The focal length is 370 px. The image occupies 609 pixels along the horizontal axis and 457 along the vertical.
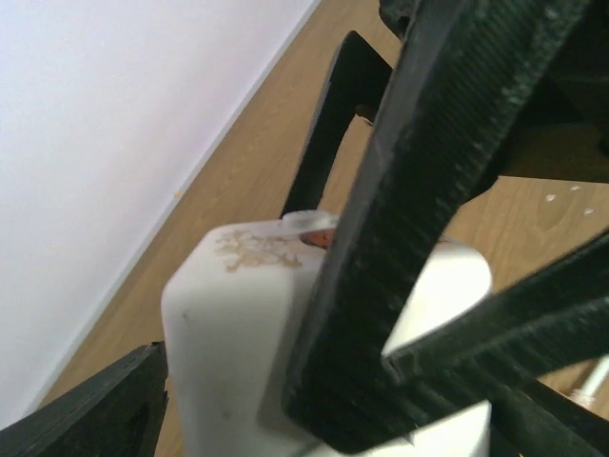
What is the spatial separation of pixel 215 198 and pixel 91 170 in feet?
0.506

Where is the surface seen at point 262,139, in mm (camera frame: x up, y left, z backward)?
(134, 59, -537)

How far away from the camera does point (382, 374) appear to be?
5.1cm

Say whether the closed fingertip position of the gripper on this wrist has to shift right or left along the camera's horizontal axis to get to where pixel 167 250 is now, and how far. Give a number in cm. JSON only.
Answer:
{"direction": "left", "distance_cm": 18.3}

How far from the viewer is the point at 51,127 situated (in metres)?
0.405

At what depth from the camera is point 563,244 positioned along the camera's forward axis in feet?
1.081

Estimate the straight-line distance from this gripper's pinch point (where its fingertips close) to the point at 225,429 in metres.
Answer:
0.036

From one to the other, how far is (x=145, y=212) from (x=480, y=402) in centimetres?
55.0

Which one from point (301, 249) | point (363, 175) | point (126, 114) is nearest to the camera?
point (363, 175)

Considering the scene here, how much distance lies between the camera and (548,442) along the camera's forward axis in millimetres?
61

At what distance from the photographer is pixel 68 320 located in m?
0.495

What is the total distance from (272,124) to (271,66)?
14.8cm

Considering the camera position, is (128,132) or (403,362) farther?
(128,132)

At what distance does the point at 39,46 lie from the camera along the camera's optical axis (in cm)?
37.3

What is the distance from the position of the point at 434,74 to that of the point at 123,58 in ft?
1.649

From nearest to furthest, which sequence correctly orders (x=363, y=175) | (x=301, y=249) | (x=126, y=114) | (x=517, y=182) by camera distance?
(x=363, y=175) < (x=301, y=249) < (x=517, y=182) < (x=126, y=114)

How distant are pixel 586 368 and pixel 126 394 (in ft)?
1.110

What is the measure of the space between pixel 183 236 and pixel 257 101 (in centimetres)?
24.1

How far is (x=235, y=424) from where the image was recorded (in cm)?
6.1

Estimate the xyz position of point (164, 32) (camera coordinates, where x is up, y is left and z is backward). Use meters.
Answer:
(0.255, 0.178, -0.473)

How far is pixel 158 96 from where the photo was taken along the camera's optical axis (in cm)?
49.7

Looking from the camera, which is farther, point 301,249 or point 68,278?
point 68,278

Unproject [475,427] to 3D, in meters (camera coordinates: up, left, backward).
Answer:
(-0.036, -0.032, -0.069)

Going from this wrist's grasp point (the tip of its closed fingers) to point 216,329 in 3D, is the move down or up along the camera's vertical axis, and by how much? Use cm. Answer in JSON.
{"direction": "up", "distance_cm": 1.9}

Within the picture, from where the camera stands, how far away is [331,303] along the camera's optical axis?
48 mm

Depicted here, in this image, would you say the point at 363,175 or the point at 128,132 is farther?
the point at 128,132

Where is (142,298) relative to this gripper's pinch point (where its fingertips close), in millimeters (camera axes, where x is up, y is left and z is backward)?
(-51, 209, -386)
